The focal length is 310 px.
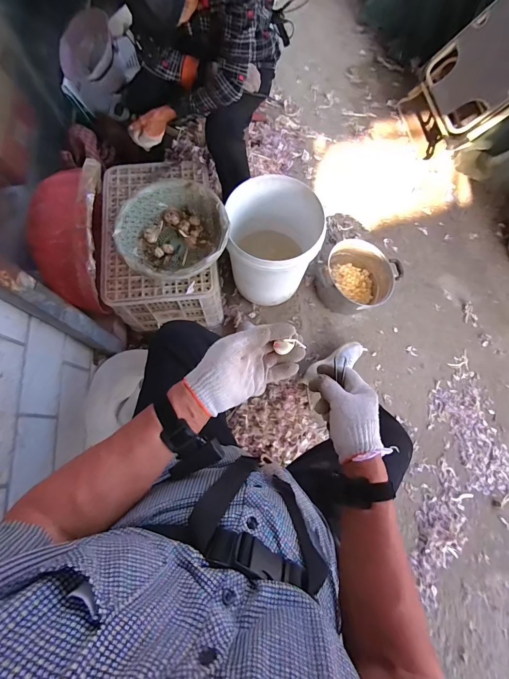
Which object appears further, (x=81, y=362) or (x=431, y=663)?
(x=81, y=362)

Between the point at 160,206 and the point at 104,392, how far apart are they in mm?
665

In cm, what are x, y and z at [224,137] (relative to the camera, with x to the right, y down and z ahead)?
(-10.6, -72.0, 111.9)

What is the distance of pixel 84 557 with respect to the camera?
0.25 metres

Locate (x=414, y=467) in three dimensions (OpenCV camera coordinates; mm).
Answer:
(655, 521, 1280)

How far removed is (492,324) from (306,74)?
6.397 feet

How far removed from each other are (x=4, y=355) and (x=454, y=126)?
2.62 metres

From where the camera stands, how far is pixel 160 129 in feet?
3.74

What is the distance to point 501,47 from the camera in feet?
5.67

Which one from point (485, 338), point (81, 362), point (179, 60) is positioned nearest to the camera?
point (81, 362)

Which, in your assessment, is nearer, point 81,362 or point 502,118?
point 81,362

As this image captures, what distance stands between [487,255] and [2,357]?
7.749ft

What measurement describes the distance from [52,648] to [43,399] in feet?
2.27

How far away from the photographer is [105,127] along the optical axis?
1.35 m

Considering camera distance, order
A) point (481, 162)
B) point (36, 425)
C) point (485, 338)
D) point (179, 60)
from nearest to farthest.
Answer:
point (36, 425)
point (179, 60)
point (485, 338)
point (481, 162)

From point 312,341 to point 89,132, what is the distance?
1.28m

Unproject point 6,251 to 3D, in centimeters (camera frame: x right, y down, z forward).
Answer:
(-89.7, -31.9, 113.1)

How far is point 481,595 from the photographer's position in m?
1.22

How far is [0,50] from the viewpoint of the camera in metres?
1.07

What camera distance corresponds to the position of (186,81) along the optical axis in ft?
3.75

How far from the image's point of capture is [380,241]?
1646 mm

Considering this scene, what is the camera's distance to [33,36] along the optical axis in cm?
119.0

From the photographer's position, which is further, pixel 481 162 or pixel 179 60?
pixel 481 162
